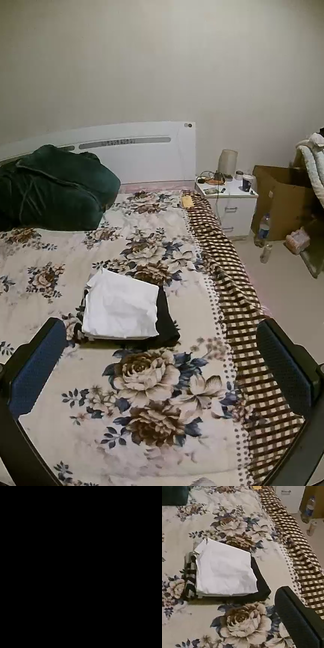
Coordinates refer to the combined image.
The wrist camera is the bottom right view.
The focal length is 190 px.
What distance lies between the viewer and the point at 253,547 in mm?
935

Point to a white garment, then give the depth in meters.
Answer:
(225, 572), 0.704 meters

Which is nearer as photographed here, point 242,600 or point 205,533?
point 242,600

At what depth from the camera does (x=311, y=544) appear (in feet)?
5.971

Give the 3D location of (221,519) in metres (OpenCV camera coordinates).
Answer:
(-0.119, -0.271, 1.045)

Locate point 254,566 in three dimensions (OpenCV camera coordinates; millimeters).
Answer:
(45, -2, 784)

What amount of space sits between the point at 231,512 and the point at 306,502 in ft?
3.895

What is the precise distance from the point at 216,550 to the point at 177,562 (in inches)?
7.91

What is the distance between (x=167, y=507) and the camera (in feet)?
3.424

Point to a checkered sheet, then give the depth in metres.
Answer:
(302, 551), 0.935 metres

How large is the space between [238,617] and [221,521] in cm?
57.2

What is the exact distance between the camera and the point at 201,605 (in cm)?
69.3

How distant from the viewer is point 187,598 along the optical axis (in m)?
0.700

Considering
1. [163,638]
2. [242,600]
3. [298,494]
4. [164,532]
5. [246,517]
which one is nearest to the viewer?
[163,638]

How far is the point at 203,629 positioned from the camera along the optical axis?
640mm

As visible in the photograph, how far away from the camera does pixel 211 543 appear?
0.747 metres

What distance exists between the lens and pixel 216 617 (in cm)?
67.6

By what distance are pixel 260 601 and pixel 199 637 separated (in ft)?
0.872

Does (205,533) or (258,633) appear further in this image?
(205,533)
